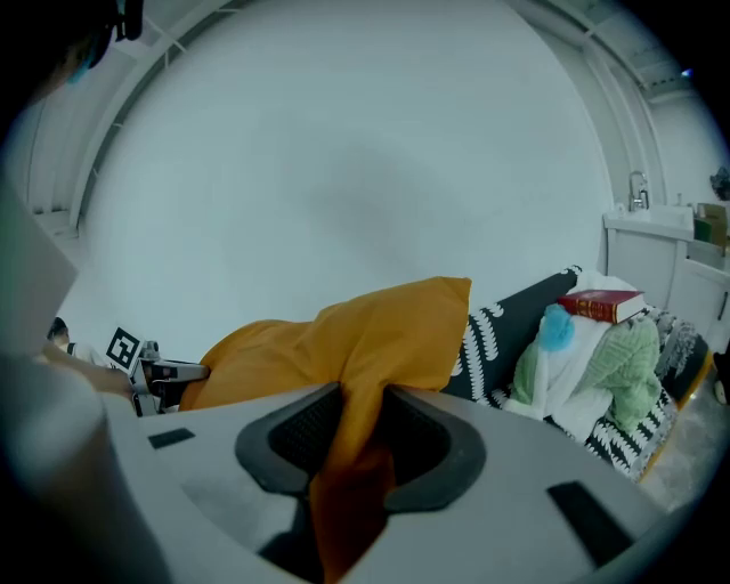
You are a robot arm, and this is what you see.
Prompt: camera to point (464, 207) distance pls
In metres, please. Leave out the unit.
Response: 0.429

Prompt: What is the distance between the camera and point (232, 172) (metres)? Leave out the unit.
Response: 0.417

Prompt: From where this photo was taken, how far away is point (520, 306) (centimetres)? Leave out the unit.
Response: 44.6

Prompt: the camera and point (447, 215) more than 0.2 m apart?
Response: yes

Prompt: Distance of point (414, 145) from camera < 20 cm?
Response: no

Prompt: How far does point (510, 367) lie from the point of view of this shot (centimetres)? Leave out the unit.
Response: 44.6

